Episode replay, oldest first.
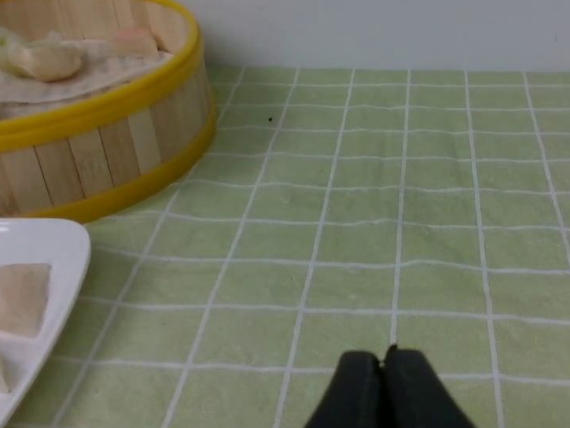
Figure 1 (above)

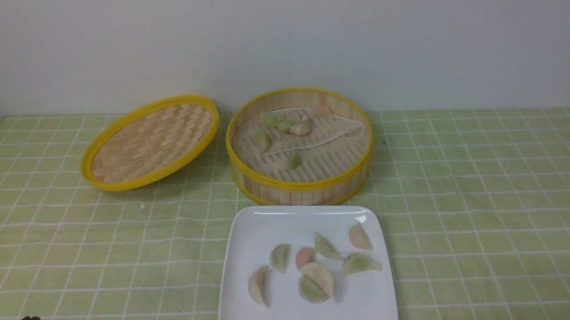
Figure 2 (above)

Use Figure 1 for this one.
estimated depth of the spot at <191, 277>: 38.3cm
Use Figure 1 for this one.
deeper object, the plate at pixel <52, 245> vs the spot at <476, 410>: the plate at pixel <52, 245>
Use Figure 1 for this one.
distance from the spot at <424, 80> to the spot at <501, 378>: 31.8cm
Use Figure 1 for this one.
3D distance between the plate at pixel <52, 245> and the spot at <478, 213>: 24.0cm
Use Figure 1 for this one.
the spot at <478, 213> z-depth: 42.1cm
